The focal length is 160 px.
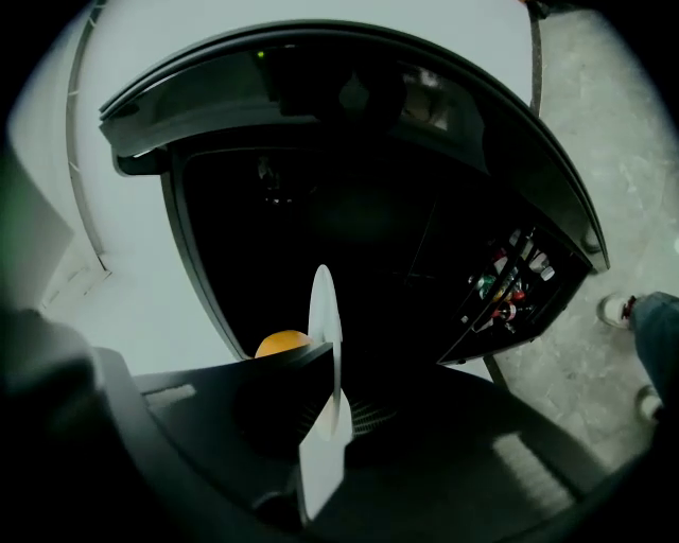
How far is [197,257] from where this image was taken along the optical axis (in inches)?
5.34

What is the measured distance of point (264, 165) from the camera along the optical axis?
0.121m

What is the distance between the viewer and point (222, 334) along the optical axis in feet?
0.700
